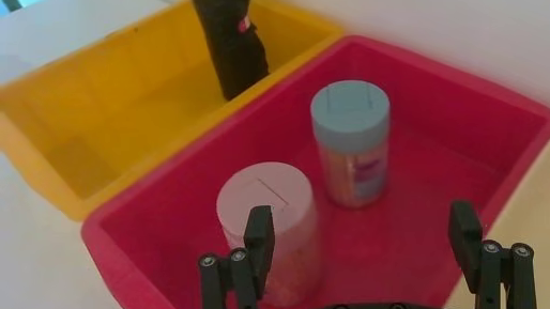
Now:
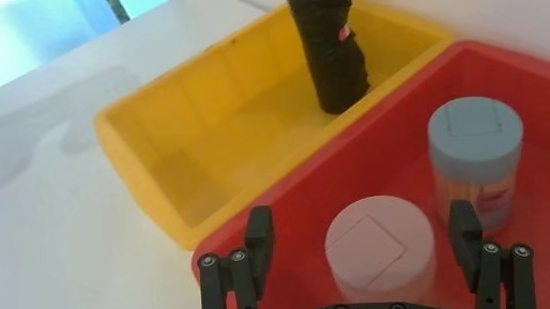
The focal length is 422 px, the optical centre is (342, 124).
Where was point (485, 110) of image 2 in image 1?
[360, 91]
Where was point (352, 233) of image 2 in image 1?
[238, 192]
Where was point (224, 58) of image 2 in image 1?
[124, 45]
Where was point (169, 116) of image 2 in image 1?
[64, 101]
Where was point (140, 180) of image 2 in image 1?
[30, 159]
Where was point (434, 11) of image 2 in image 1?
[327, 8]
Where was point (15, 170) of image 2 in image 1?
out of view
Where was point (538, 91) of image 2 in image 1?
[410, 78]
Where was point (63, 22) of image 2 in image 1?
out of view
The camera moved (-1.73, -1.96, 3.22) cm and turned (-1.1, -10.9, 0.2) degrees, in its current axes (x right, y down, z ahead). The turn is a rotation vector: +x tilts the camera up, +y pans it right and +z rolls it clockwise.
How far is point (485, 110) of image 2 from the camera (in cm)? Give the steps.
Same point in image 1: (360, 91)
Lens distortion: small
With the camera's turn undone = (360, 91) rotated by (1.1, 10.9, -0.2) degrees = (442, 82)
Disparity in x = 442 − 485 = -43 px
Pixels from centre = 442 − 342 = 100 px
Depth = (focal length × move right − pixels from centre × move ahead) ÷ disparity = (422 × (-1.73) − 100 × 3.22) ÷ (-43) = (-730.06 − 322) ÷ (-43) = -1052.06 ÷ (-43) = 24.5 cm
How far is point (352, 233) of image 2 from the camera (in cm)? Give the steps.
Same point in image 1: (238, 192)
Lens distortion: small
With the camera's turn undone = (238, 192) rotated by (1.1, 10.9, -0.2) degrees = (321, 182)
Disparity in y = 182 − 233 = -51 px
Pixels from centre = 182 − 124 = 58 px
Depth = (focal length × move down − pixels from centre × move ahead) ÷ disparity = (422 × (-1.96) − 58 × 3.22) ÷ (-51) = (-827.12 − 186.76) ÷ (-51) = -1013.88 ÷ (-51) = 19.9 cm
